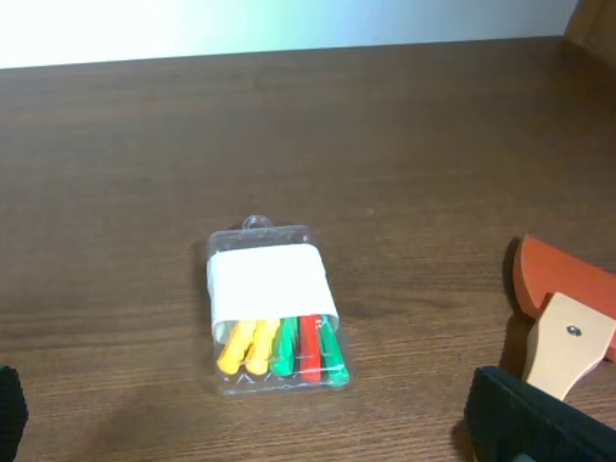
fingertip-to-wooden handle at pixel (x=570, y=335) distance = 0.249 m
